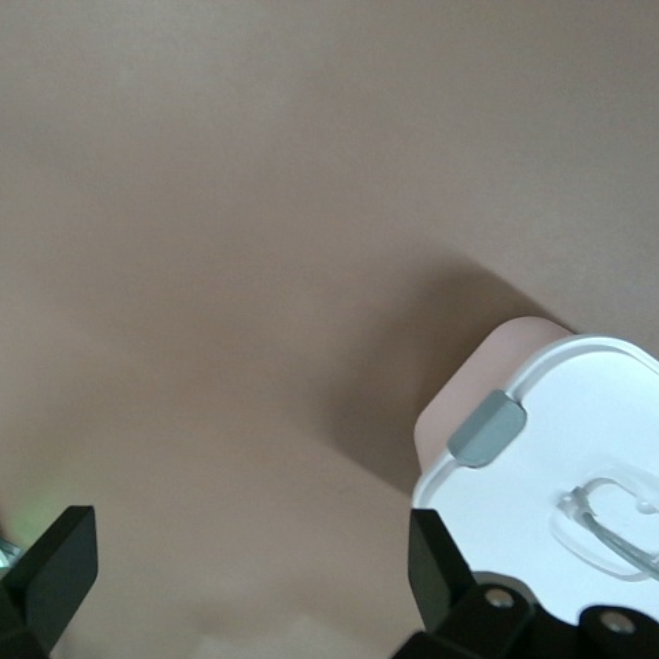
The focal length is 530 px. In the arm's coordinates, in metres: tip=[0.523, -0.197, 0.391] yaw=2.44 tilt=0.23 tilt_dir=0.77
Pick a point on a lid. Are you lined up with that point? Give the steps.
Lid: at (575, 488)
Spot straight below the gripper: (284, 273)
Gap right in the image ≈ 0.243 m
Gap up in the image ≈ -0.153 m
Image right, in the arm's axes = (cos(yaw), sin(yaw)) = (cos(2.44), sin(2.44)) = (-0.764, 0.645)
Image up, in the arm's axes = (-sin(yaw), cos(yaw)) = (-0.645, -0.764)
Move = gap right × image right + gap up × image up = 0.243 × (-0.764, 0.645) + (-0.153) × (-0.645, -0.764) = (-0.087, 0.274) m
Goal = tip + move = (0.523, -0.197) + (-0.087, 0.274) = (0.436, 0.077) m
Distance to move = √((-0.087)² + 0.274²) = 0.287 m
Lined up (within 0.02 m)? 0.287 ≥ 0.02, so no
